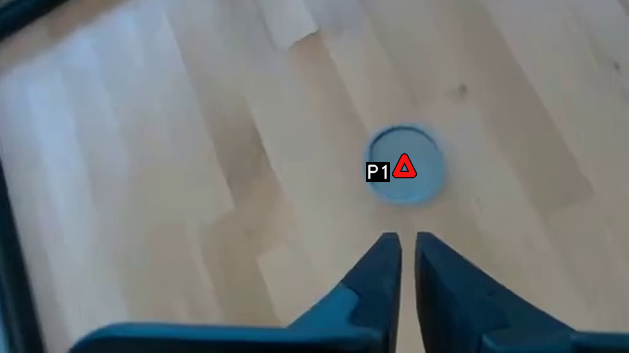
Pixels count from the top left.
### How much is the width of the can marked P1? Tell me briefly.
Maybe 6.7 centimeters.

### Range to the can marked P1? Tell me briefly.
I'd say 34.3 centimeters.

